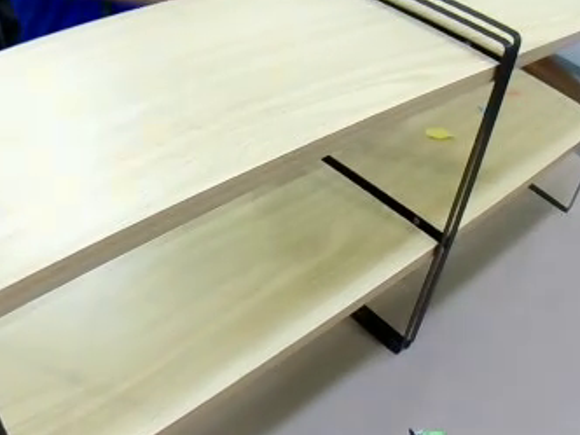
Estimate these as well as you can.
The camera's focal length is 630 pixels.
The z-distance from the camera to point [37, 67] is 36.1 cm.
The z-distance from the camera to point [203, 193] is 28.5 cm.
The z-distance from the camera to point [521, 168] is 66.7 cm.
